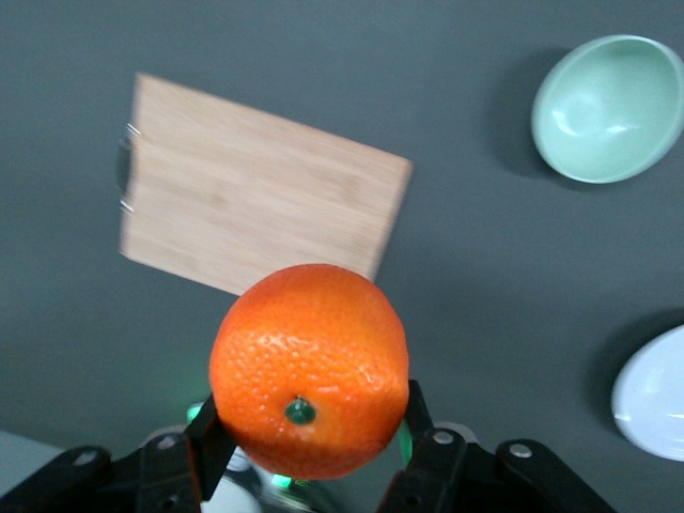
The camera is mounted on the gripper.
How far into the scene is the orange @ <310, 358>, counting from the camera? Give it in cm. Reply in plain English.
In this image, the depth of the orange @ <310, 358> is roughly 11.9 centimeters.
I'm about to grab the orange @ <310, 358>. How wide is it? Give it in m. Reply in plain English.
The orange @ <310, 358> is approximately 0.063 meters in width.
